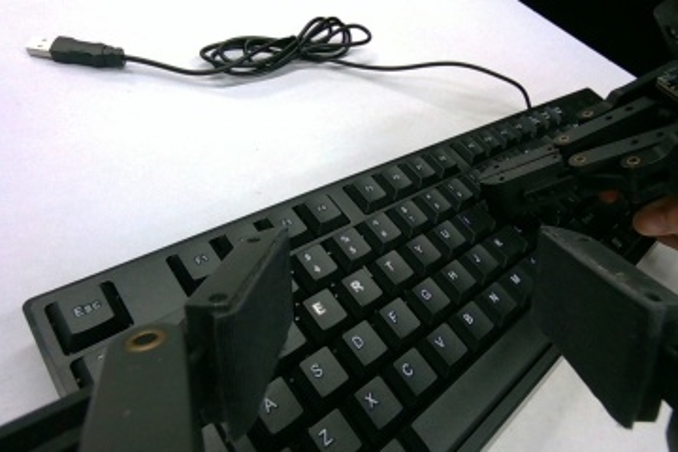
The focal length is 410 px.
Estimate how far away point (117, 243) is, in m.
0.170
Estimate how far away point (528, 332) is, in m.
0.180
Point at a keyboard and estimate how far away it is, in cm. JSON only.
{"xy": [417, 355], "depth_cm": 15.5}
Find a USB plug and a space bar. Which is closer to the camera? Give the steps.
USB plug: at (68, 51), depth ≈ 22.5 cm
Space bar: at (443, 426), depth ≈ 14.3 cm
Comparison: 14.3 < 22.5
Closer to the camera: space bar
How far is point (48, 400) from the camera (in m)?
0.130
